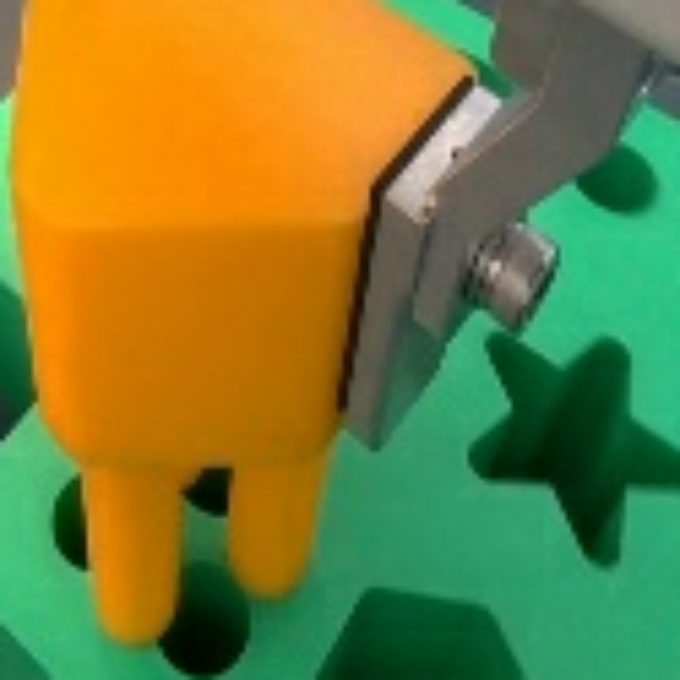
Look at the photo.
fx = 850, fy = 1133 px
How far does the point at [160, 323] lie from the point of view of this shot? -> 111 millimetres.
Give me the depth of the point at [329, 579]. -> 197 millimetres.
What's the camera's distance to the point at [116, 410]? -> 119 millimetres.
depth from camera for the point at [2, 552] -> 187 millimetres.
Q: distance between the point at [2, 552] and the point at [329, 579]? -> 76 millimetres.
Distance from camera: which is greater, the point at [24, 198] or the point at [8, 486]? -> The point at [8, 486].
